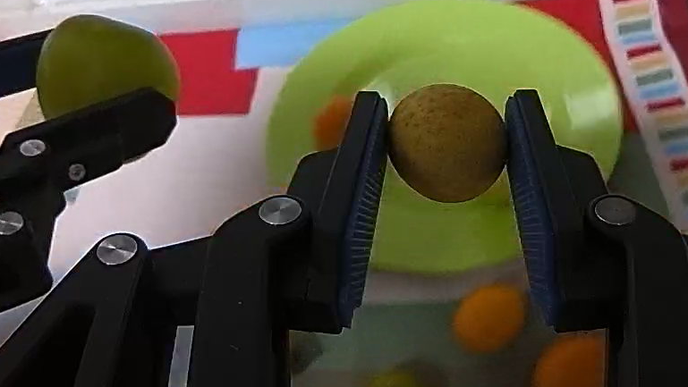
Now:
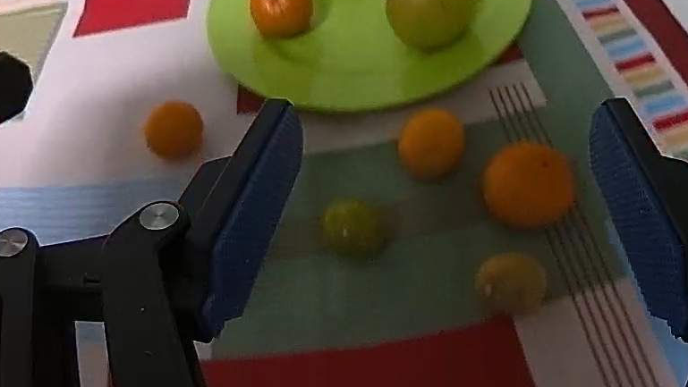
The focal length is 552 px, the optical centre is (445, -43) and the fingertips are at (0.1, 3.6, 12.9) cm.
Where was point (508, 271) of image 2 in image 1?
out of view
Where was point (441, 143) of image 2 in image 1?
[499, 324]
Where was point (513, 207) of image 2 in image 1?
out of view
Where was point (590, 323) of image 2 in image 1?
out of view
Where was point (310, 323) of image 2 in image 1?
out of view
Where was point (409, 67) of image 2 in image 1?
[477, 219]
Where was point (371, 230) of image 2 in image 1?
out of view
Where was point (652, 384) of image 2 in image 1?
out of view
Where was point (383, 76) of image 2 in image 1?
[449, 225]
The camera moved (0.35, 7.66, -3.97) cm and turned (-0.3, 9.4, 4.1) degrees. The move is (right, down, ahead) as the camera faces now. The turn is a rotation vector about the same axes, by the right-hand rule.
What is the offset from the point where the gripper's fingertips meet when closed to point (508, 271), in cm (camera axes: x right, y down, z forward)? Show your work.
Same point in image 1: out of view, so can't triangulate
Depth ≈ 19.4 cm
Right of the camera ≈ 2.5 cm
Down from the camera ≈ 12.6 cm
From the fingertips = (right, down, depth) - fingertips = (2.5, 12.6, 19.4) - (0.1, 3.6, 12.9) = (2.4, 9.0, 6.5) cm
Is that point where the fingertips would close? no
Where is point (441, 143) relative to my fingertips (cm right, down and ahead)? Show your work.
Same point in image 1: (499, 324)
Lens distortion: too large to triangulate
Depth ≈ 25.0 cm
Right of the camera ≈ -0.2 cm
Down from the camera ≈ 8.8 cm
From the fingertips = (right, down, depth) - fingertips = (-0.2, 8.8, 25.0) - (0.1, 3.6, 12.9) = (-0.3, 5.2, 12.1) cm
Is that point where the fingertips would close? no
